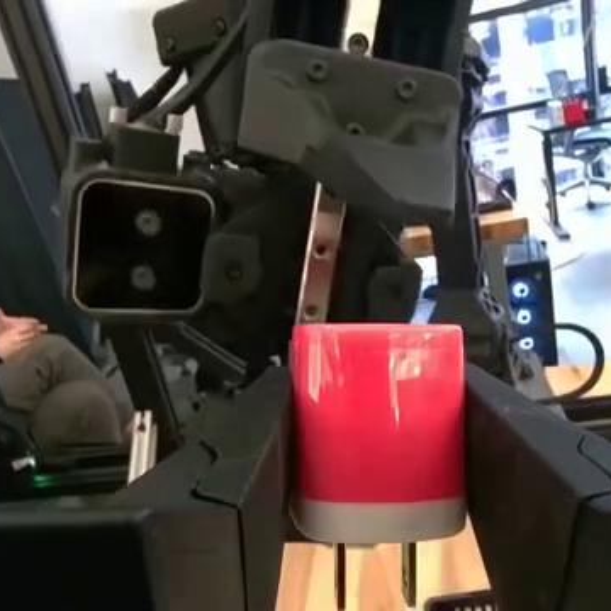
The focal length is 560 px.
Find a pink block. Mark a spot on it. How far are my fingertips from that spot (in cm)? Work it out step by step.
Where the fingertips would meet: pixel (383, 394), depth ≈ 10.9 cm
Pink block: pixel (375, 372), depth ≈ 8.9 cm
Forward = object depth - fingertip depth = 8.9 - 10.9 = -2.0 cm
Right of the fingertips ≈ -0.3 cm
Down from the fingertips ≈ -0.7 cm
Total distance = √(forward² + right² + down²) = √((-2.0)² + (-0.3)² + (-0.7)²) = 2.1 cm
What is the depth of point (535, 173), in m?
3.839
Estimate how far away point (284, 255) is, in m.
0.175
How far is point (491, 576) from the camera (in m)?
0.087
